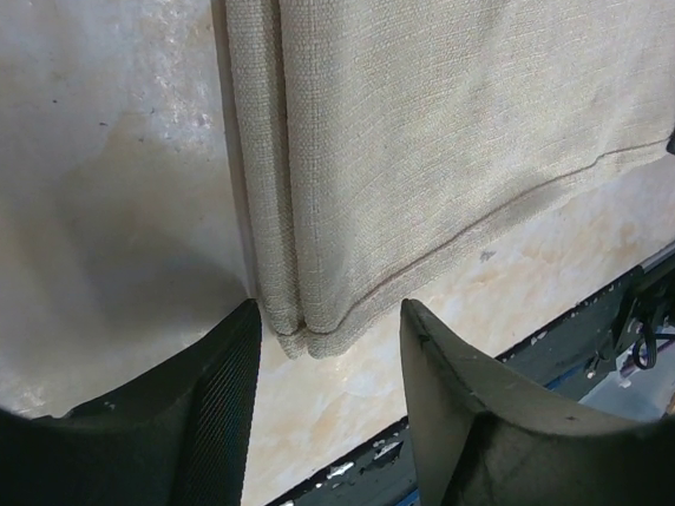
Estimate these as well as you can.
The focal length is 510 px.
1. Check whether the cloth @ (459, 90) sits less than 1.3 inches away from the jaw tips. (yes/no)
No
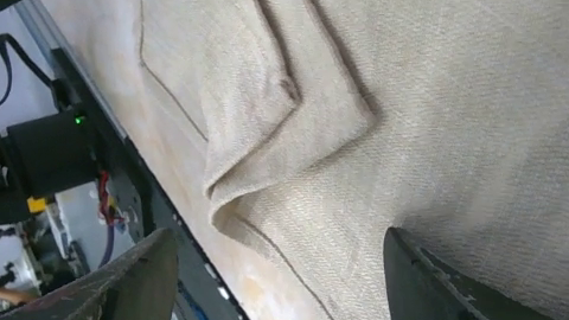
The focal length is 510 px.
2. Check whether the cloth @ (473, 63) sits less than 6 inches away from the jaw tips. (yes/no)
Yes
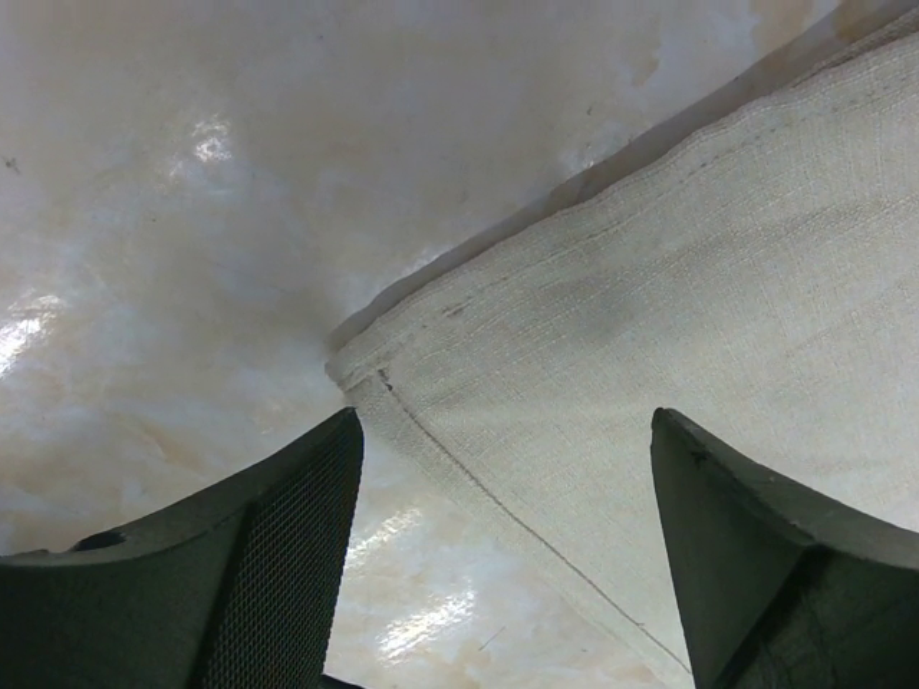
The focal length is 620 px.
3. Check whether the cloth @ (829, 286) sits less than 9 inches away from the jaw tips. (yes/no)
Yes
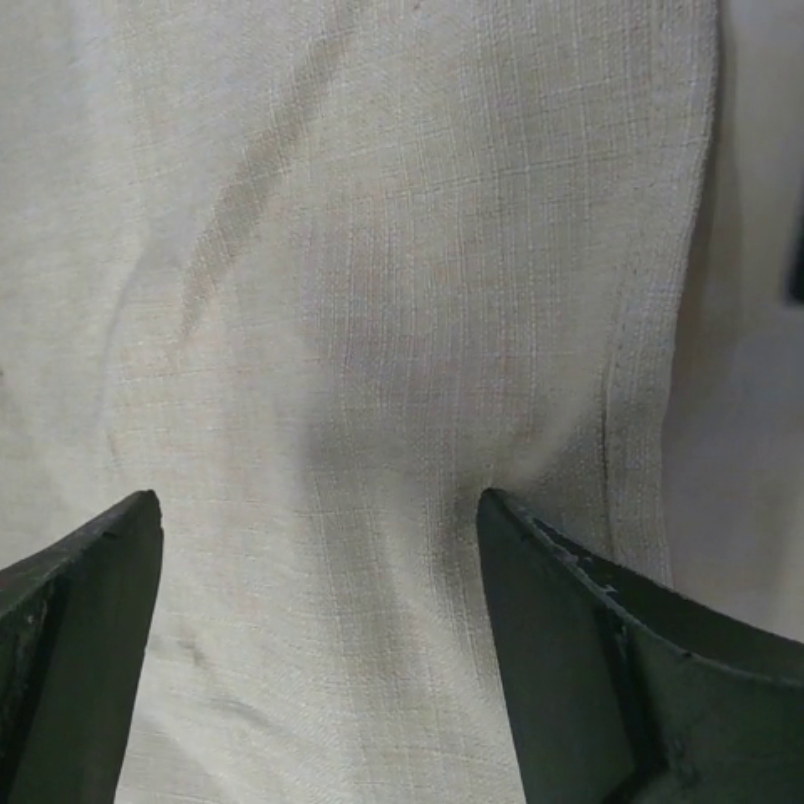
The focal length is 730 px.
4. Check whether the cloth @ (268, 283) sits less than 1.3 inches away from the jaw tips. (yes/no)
No
